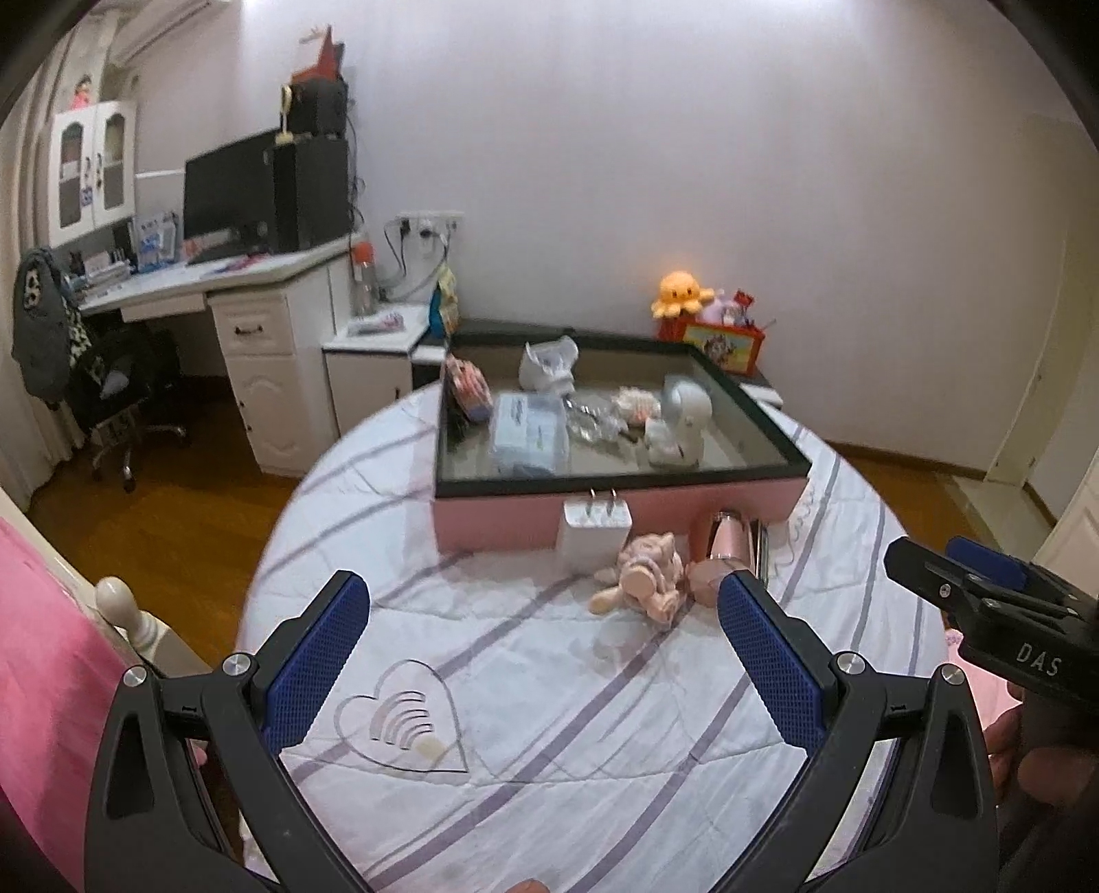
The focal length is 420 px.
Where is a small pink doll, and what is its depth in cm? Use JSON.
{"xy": [642, 575], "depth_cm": 20.0}
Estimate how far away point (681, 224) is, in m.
1.23
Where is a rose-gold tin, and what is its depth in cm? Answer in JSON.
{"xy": [722, 549], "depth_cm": 23.6}
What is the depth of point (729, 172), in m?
1.10
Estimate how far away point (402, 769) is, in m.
0.15
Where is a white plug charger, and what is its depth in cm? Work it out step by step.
Pixel: (595, 532)
Edge pixels: (559, 526), (628, 536)
Size in pixels = sqrt((628 - 559)**2 + (536 - 526)**2) = 70 px
Actual size ~ 4.2 cm
Depth = focal length * actual size / size in pixels = 420 * 4.2 / 70 = 25.2 cm
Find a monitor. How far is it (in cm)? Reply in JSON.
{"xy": [233, 192], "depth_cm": 101.7}
